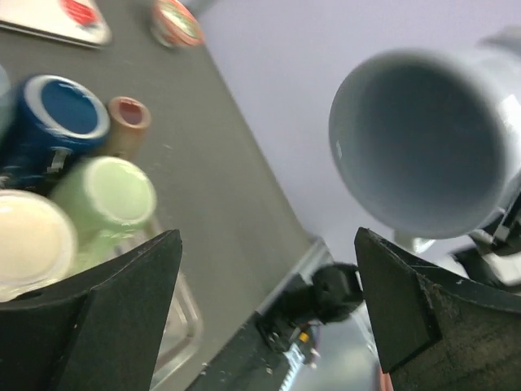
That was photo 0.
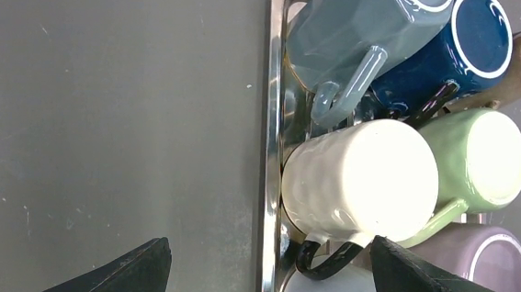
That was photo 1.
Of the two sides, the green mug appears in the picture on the right.
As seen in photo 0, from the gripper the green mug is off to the left.
